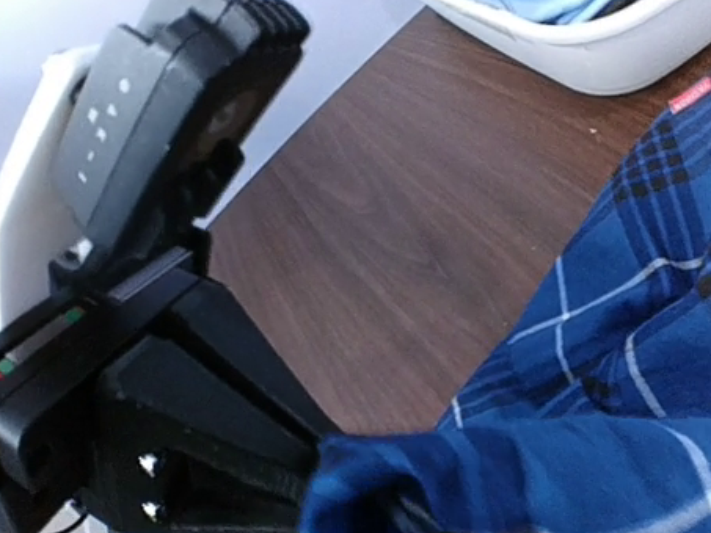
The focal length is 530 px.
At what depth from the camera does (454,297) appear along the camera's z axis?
0.317 m

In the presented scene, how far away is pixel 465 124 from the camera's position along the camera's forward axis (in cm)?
38.3

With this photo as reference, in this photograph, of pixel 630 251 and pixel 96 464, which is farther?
pixel 630 251

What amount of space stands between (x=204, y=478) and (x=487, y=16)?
29.5 centimetres

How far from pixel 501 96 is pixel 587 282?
0.195m

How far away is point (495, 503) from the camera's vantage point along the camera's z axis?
3.35 inches

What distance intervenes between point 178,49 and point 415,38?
46.1 centimetres

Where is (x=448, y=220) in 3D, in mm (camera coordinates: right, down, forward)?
(61, -31, 348)

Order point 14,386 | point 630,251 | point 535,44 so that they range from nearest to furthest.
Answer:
point 14,386, point 630,251, point 535,44

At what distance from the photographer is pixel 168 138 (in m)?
0.079

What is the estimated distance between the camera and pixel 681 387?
16.1cm

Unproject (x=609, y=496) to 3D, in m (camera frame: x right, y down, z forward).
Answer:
(0.048, 0.043, 0.086)

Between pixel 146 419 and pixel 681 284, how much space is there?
0.202 meters

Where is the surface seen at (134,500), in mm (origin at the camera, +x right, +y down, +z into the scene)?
(-57, 61, 120)

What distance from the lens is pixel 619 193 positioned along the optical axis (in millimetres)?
230

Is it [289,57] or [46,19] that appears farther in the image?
[46,19]

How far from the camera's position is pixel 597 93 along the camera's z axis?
1.006 feet

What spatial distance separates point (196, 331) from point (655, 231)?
0.637 feet

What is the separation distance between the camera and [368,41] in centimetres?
53.6

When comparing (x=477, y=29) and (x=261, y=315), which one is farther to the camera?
(x=261, y=315)

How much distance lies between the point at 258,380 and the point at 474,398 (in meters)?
0.156

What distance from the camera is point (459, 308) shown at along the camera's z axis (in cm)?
31.2

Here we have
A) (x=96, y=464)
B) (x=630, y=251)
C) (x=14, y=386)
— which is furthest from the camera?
(x=630, y=251)
